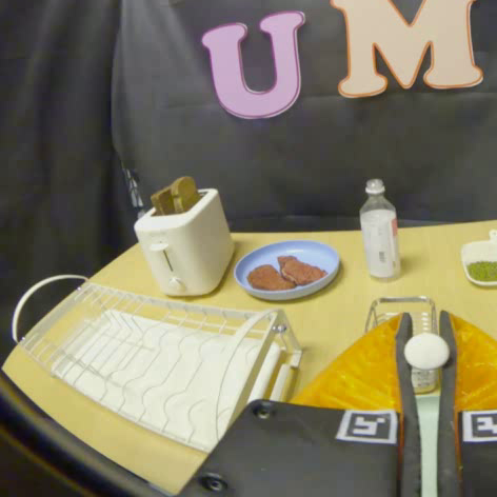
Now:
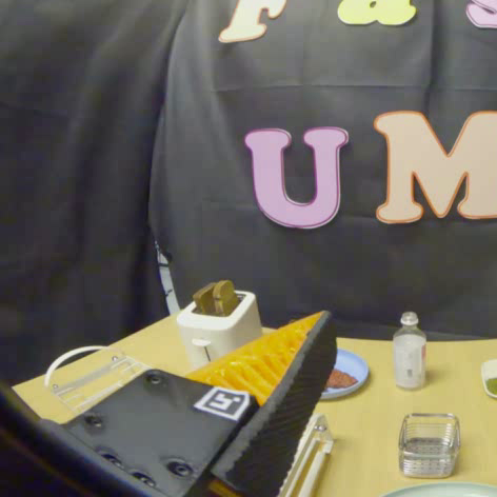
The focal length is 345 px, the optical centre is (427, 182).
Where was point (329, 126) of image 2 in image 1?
[285, 11]
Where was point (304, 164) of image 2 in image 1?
[262, 52]
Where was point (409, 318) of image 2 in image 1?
[374, 186]
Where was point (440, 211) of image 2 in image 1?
[405, 81]
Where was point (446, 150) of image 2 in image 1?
[408, 20]
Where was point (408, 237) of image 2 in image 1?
[373, 113]
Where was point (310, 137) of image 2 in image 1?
[266, 24]
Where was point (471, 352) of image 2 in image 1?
[449, 235]
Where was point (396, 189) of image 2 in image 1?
[357, 61]
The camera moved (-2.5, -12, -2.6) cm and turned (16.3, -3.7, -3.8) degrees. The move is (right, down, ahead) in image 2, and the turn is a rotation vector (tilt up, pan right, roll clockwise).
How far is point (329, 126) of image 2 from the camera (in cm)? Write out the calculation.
Same point in image 1: (285, 11)
Lens distortion: too large to triangulate
Depth by eye ≈ 90.6 cm
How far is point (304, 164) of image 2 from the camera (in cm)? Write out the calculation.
Same point in image 1: (262, 52)
Lens distortion: too large to triangulate
Depth by eye ≈ 89.7 cm
